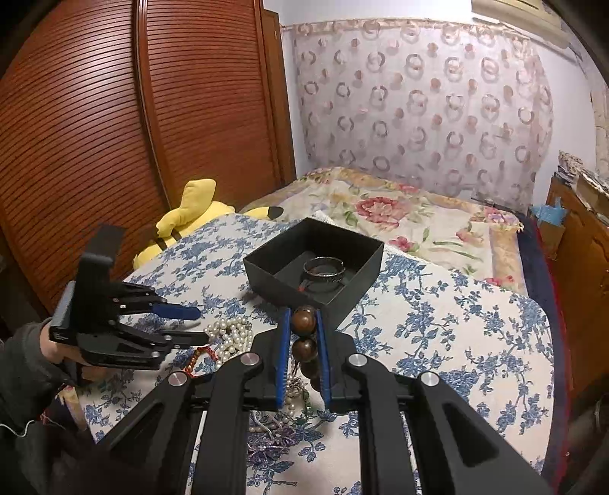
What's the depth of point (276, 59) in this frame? ~1.50 m
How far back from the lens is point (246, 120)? ~1.05 m
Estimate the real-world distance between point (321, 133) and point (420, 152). ~0.96 m
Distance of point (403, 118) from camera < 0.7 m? No
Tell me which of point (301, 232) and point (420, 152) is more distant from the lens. Point (420, 152)
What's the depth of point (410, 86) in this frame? ~1.36 m
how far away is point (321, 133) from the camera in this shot ~2.04 m
